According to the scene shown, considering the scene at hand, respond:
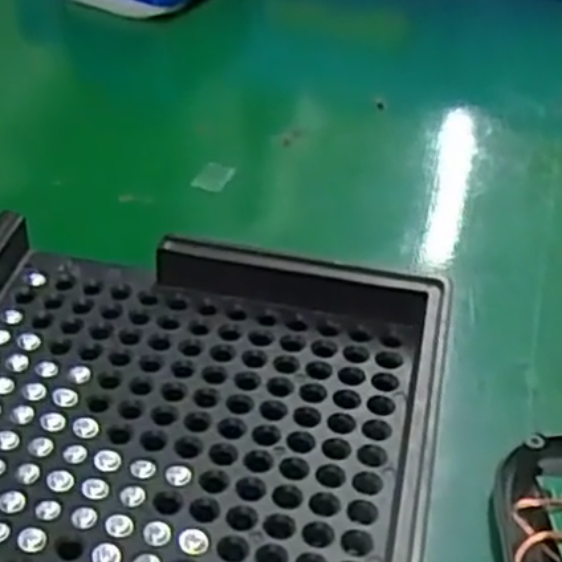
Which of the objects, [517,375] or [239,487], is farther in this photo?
[517,375]

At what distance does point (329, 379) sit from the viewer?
6.75 inches

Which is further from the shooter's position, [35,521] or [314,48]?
[314,48]

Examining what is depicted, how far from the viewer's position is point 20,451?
15.5 centimetres

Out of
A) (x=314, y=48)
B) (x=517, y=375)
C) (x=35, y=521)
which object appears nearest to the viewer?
(x=35, y=521)

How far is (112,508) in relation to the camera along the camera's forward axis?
0.481 ft

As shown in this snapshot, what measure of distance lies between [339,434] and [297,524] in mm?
21

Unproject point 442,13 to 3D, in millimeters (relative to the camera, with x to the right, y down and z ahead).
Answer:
(58, -97, 361)

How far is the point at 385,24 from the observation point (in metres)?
0.37

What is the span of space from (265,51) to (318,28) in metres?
0.02

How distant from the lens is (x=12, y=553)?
5.47 inches

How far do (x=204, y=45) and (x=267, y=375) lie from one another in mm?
245

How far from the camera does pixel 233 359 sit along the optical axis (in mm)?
175

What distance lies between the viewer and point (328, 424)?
163 mm

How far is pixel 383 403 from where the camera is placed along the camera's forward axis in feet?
0.55

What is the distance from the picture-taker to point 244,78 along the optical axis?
1.288ft

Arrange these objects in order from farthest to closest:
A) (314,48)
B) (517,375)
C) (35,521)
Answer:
(314,48)
(517,375)
(35,521)

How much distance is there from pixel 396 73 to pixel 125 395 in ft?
0.81

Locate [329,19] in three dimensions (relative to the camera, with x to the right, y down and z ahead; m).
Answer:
(0.018, -0.100, 0.374)

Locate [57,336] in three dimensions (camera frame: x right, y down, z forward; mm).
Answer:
(-42, 10, 177)

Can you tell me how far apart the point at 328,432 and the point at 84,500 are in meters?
0.04
